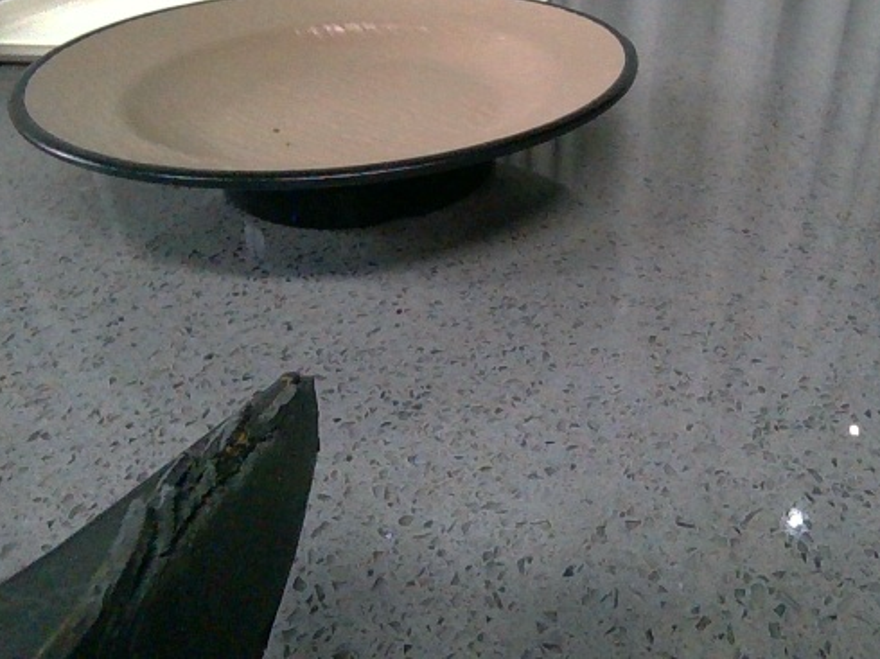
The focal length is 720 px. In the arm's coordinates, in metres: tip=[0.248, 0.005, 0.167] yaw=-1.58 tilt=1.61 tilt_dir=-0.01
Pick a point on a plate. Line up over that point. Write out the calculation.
Plate: at (304, 88)
Going straight down, the gripper lands at: (587, 651)
Offset right in the image ≈ -0.115 m
Offset up in the image ≈ 0.240 m
Image right, in the arm's axes = (cos(yaw), sin(yaw)) = (cos(-1.58), sin(-1.58)) = (-0.009, -1.000)
Image up, in the arm's axes = (-sin(yaw), cos(yaw)) = (1.000, -0.009)
Move = offset right · image right + offset up · image up = -0.115 · (-0.009, -1.000) + 0.240 · (1.000, -0.009) = (0.241, 0.113) m
New position = tip + move = (0.248, 0.005) + (0.241, 0.113) = (0.489, 0.118) m
Distance to move = √(0.241² + 0.113²) = 0.266 m
Already lined up (within 0.02 m)? 0.266 ≥ 0.02, so no
